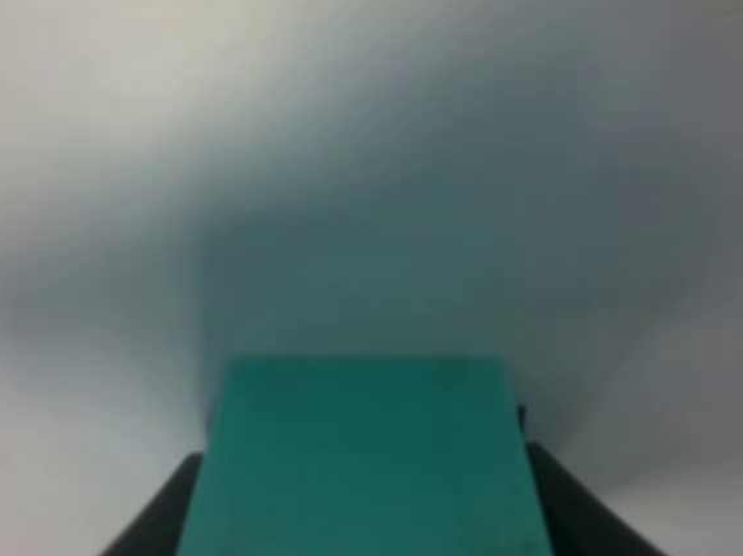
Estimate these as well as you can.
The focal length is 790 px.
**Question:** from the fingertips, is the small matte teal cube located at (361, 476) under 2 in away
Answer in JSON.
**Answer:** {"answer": true}

